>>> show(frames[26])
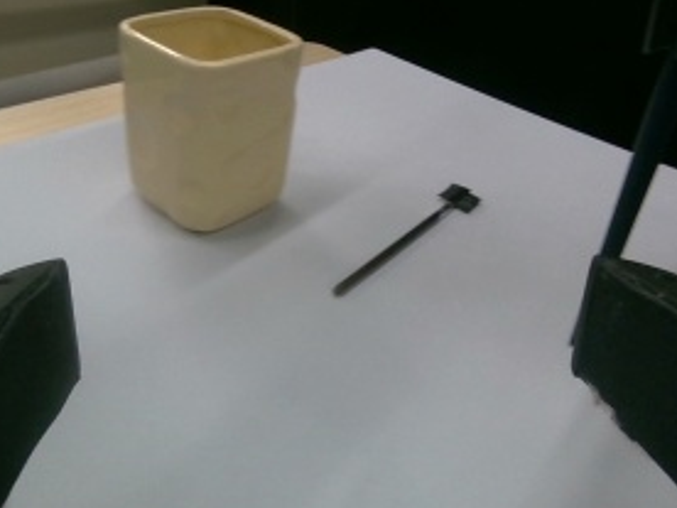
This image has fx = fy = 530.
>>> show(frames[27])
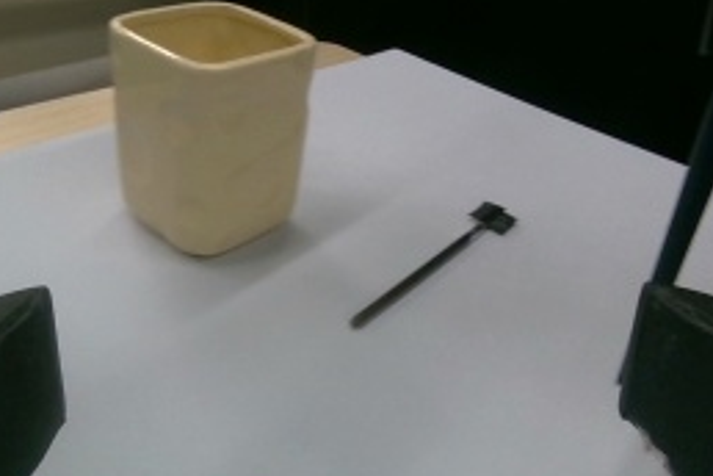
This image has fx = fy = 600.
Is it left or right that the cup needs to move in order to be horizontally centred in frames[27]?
right
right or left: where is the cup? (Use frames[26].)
left
